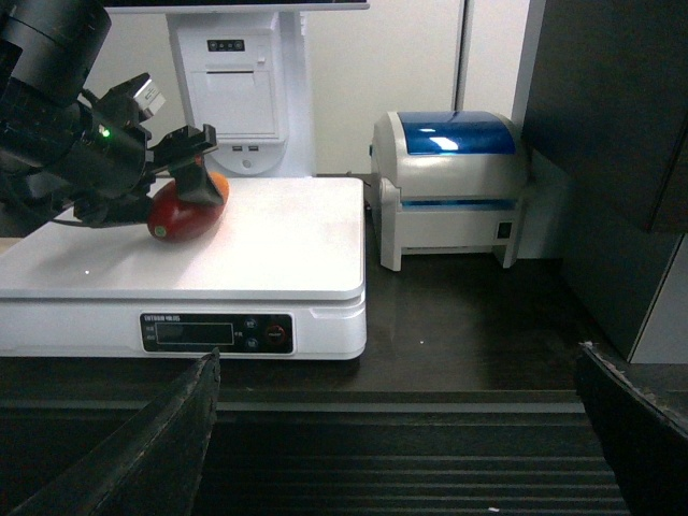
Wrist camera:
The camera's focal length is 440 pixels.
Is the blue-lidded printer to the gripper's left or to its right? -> Right for the blue-lidded printer.
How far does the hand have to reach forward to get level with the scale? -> Still 22.3 cm.
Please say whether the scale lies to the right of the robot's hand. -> No
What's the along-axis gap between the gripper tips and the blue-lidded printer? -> Estimated 40.0 cm.
